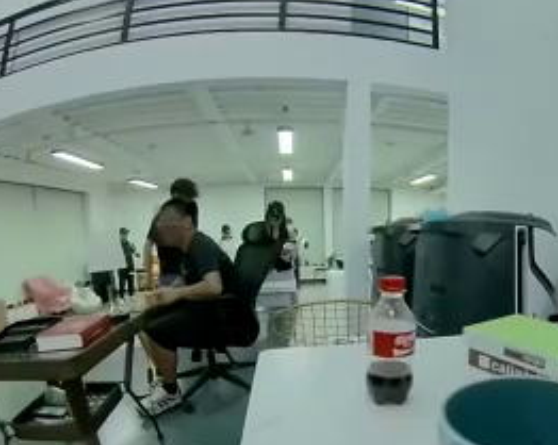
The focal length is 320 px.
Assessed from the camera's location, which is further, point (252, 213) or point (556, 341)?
point (252, 213)

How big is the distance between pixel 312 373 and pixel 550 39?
7.414 feet

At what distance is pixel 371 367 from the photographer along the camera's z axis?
343mm

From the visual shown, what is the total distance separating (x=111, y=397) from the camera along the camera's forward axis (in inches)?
47.99

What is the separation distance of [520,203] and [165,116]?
3.859 meters

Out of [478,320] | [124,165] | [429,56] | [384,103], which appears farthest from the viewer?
[124,165]

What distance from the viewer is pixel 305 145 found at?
5053 mm

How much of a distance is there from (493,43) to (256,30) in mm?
2052

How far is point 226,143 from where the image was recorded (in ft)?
16.115

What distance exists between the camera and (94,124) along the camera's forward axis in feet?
13.591

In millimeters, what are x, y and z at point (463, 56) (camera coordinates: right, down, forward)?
(1483, -1546, 2498)

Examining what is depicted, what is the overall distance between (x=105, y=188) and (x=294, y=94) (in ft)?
14.231

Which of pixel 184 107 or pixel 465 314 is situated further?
pixel 184 107

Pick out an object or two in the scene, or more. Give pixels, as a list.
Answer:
- cup [533,433]

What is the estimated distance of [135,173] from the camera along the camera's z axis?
18.430ft

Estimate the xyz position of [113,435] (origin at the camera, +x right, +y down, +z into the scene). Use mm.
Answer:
(-967, 1070, 1476)

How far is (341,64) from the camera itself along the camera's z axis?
288.8cm

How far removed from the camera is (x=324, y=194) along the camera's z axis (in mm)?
5162
